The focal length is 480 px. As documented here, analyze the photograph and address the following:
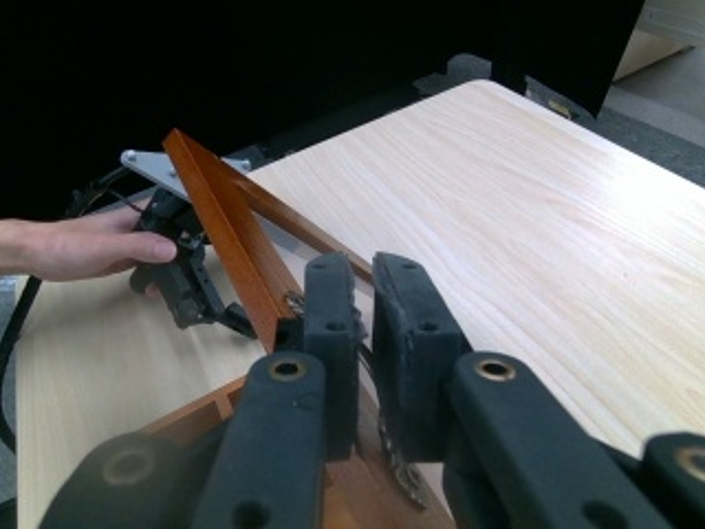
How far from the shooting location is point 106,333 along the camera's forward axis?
1.339ft

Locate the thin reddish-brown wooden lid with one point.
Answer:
(228, 236)

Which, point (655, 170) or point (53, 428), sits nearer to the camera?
point (53, 428)

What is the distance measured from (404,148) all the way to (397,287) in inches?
18.77

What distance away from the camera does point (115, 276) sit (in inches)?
18.00

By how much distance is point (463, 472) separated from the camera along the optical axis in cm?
7.5

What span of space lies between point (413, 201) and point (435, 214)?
0.098 ft

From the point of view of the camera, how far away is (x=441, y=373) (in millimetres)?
80

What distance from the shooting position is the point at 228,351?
0.380 m

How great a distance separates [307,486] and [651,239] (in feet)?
1.459

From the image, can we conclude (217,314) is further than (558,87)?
No

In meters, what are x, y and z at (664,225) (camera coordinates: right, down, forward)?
(0.263, -0.033, 0.423)

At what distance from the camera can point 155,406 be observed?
353 millimetres

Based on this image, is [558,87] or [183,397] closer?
[183,397]

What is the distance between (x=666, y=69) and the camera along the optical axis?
6.313 feet

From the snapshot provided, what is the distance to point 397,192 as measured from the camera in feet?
1.626

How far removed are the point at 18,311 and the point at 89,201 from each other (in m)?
0.139

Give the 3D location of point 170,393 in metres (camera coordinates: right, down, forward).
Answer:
(-0.141, 0.099, 0.360)
